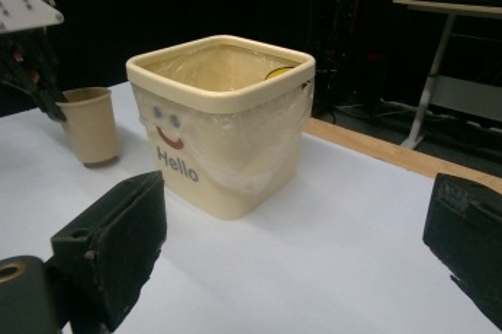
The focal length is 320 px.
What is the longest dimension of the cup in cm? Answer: Roughly 9.9 centimetres.
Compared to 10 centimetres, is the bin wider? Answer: yes
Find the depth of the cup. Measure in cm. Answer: Roughly 38.4 centimetres from the viewpoint.
